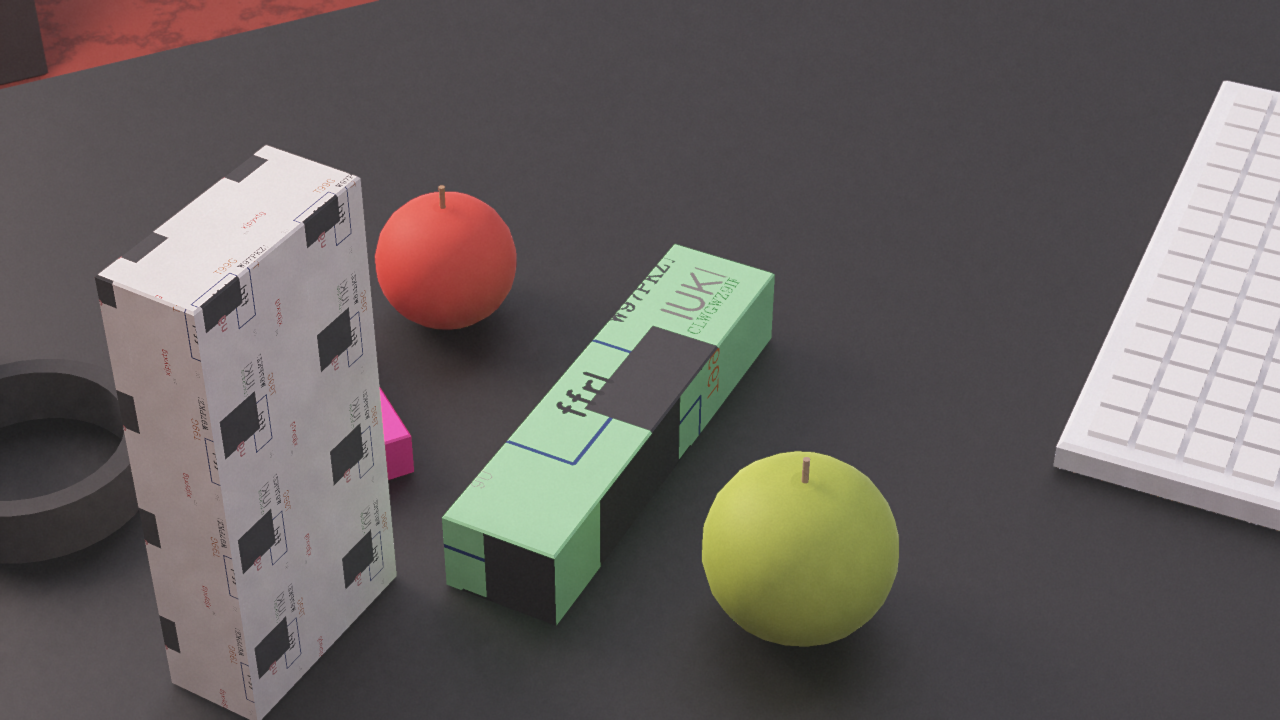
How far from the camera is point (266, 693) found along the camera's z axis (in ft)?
2.440

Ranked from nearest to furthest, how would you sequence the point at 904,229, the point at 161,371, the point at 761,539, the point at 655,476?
the point at 161,371 → the point at 761,539 → the point at 655,476 → the point at 904,229

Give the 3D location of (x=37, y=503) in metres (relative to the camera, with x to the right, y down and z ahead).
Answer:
(-0.224, 0.053, 0.798)

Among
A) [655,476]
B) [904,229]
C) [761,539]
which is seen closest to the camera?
[761,539]

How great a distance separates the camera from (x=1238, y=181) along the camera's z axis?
3.237ft

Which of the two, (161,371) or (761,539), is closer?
(161,371)

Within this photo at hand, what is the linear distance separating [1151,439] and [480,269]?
0.279 meters

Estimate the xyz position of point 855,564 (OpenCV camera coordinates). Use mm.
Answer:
(74, 70, 738)

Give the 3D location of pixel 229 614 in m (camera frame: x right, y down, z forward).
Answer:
(-0.137, 0.085, 0.715)

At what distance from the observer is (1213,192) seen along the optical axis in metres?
0.974

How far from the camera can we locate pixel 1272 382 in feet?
2.849

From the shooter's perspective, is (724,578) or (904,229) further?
(904,229)

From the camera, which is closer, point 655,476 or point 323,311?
point 323,311

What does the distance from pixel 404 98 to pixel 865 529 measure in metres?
0.421

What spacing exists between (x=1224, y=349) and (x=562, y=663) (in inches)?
12.46

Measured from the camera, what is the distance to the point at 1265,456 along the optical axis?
83.3 cm

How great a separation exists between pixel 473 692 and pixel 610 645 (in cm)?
5.3

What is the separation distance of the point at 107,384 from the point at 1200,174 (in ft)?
1.637

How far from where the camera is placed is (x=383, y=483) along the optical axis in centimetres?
77.0

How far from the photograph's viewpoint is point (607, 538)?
804 mm

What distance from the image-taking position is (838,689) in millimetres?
760

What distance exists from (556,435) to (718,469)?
0.075 metres

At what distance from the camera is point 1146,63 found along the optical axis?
109.5cm
